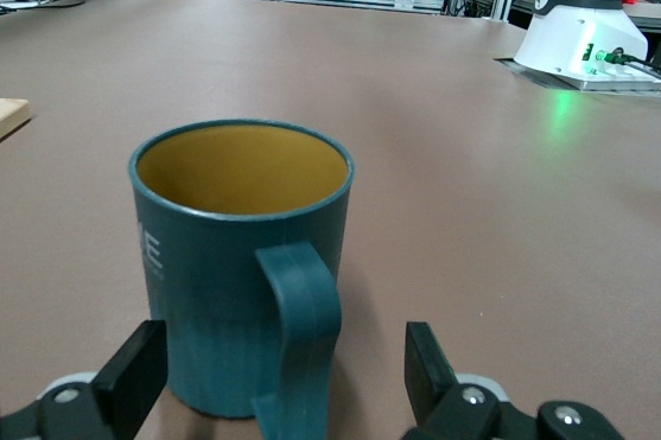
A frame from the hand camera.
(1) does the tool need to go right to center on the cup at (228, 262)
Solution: nope
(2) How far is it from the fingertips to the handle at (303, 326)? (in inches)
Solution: 1.6 inches
